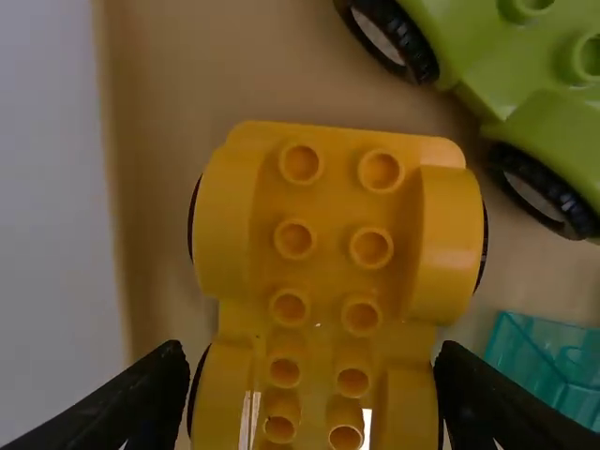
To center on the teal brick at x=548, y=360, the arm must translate right.
